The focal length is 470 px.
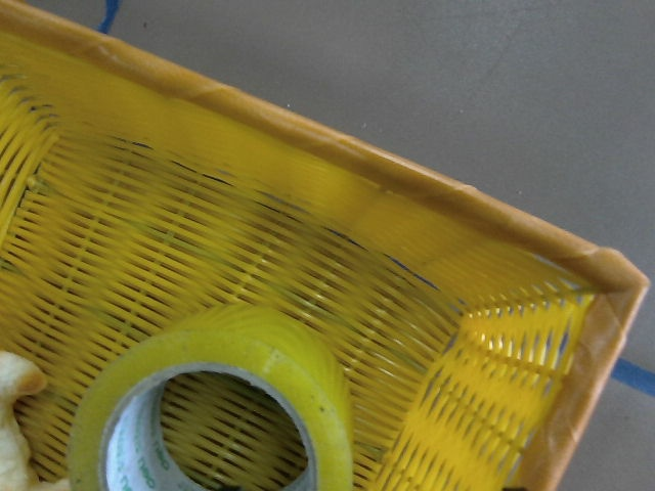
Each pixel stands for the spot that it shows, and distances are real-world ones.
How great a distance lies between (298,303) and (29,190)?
0.143 m

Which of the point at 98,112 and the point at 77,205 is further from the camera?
the point at 77,205

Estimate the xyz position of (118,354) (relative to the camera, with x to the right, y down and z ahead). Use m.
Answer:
(-0.101, 0.053, 0.227)

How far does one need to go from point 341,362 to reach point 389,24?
6.37 inches

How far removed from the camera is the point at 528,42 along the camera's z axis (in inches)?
8.72

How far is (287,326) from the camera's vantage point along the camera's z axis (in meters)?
0.200

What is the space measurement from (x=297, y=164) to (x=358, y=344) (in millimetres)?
90

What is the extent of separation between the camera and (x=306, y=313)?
0.719 feet

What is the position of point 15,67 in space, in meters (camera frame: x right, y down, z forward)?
(-0.126, -0.071, 0.190)

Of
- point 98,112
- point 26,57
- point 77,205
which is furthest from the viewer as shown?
point 77,205

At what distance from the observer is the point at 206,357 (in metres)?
0.170

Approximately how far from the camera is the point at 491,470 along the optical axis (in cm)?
17.2

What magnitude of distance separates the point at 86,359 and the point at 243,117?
14.9 centimetres

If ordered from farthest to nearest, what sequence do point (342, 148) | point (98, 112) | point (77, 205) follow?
1. point (77, 205)
2. point (98, 112)
3. point (342, 148)

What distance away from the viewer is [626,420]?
0.710 feet

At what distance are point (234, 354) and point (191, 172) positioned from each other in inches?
3.74

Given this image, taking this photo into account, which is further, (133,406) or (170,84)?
(133,406)

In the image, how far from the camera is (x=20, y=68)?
7.46 inches

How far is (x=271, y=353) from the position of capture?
169 millimetres

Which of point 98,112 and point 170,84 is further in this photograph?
point 98,112

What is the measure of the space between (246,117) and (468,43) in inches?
4.87

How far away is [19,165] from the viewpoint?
0.223 m

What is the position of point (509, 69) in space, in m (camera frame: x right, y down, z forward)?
(0.085, -0.082, 0.222)
